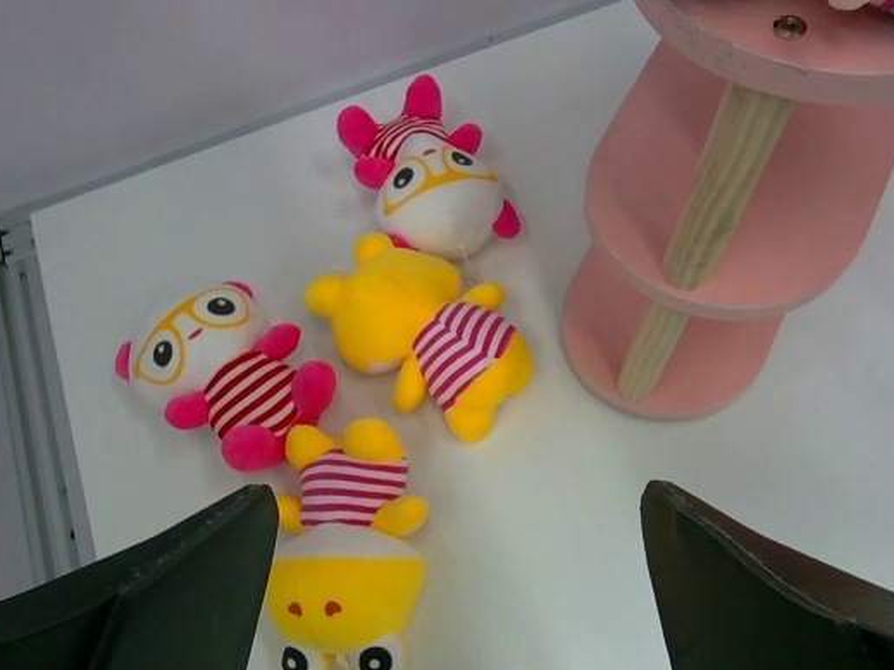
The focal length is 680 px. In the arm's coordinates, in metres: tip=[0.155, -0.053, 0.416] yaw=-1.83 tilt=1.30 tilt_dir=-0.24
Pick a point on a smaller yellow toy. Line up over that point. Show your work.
Smaller yellow toy: at (402, 314)
Where the gripper would land: (502, 659)
Gap right in the image ≈ -0.070 m
Gap up in the image ≈ 0.258 m
Image right, in the arm's axes = (cos(yaw), sin(yaw)) = (cos(-1.83), sin(-1.83)) = (-0.256, -0.967)
Image up, in the arm's axes = (-sin(yaw), cos(yaw)) = (0.967, -0.256)
Move = gap right * image right + gap up * image up = -0.070 * (-0.256, -0.967) + 0.258 * (0.967, -0.256) = (0.267, 0.002) m
New position = tip + move = (0.155, -0.053) + (0.267, 0.002) = (0.422, -0.051) m
Length of the move = sqrt(0.267^2 + 0.002^2) = 0.267 m
Lined up before the move (within 0.02 m)? 0.267 >= 0.02, so no
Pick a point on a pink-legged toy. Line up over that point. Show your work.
Pink-legged toy: at (207, 360)
Where the gripper would land: (502, 659)
Gap right in the image ≈ -0.230 m
Gap up in the image ≈ 0.224 m
Image right, in the arm's axes = (cos(yaw), sin(yaw)) = (cos(-1.83), sin(-1.83)) = (-0.256, -0.967)
Image up, in the arm's axes = (-sin(yaw), cos(yaw)) = (0.967, -0.256)
Move = gap right * image right + gap up * image up = -0.230 * (-0.256, -0.967) + 0.224 * (0.967, -0.256) = (0.275, 0.165) m
New position = tip + move = (0.155, -0.053) + (0.275, 0.165) = (0.430, 0.112) m
Length of the move = sqrt(0.275^2 + 0.165^2) = 0.321 m
Lined up before the move (within 0.02 m)? 0.321 >= 0.02, so no
